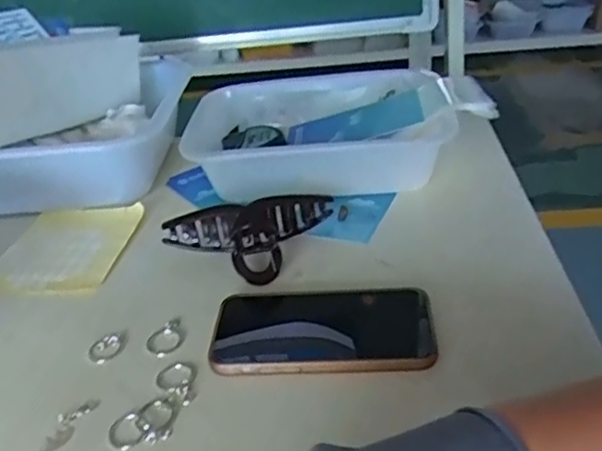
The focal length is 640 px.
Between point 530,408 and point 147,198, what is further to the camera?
point 147,198

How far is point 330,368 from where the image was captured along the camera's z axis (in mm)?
402

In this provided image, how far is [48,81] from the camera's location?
2.095 ft

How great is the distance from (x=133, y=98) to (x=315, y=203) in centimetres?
30.6

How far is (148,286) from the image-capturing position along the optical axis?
51.4 cm

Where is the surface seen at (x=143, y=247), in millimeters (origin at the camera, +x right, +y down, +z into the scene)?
(-138, 19, 556)

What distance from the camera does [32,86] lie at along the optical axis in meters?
0.62

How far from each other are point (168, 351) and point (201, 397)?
5.8 centimetres

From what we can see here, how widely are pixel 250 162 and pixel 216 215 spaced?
7.2 cm

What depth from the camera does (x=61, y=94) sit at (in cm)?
65.5

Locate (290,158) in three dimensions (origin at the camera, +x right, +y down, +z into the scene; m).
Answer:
(-0.009, -0.059, 0.565)

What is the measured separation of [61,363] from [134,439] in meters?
0.10

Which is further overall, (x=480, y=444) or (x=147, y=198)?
(x=147, y=198)

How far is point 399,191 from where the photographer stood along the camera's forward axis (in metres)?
0.60

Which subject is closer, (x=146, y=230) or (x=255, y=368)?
(x=255, y=368)

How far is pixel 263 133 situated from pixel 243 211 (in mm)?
148

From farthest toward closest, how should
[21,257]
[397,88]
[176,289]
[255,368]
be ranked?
[397,88]
[21,257]
[176,289]
[255,368]

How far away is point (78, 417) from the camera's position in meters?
0.40

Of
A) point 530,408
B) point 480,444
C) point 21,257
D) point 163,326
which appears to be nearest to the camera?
point 480,444

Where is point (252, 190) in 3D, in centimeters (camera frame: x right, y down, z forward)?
(-4.6, -3.4, 61.0)

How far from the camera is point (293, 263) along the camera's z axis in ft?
1.69

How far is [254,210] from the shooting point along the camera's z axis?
536mm

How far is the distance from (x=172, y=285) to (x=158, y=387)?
0.12 metres
